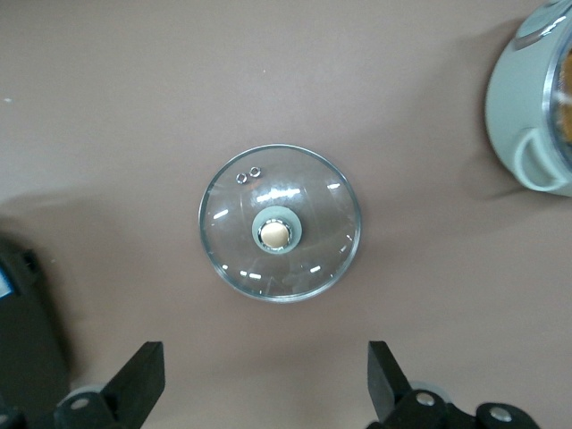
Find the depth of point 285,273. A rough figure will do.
Somewhere near 21 inches.
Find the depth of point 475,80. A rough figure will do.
Somewhere near 18 inches.
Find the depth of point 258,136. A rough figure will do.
Somewhere near 19 inches.
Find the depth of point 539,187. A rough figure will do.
Somewhere near 15 inches.
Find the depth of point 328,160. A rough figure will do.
Somewhere near 20 inches.
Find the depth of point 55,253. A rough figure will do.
Somewhere near 21 inches.
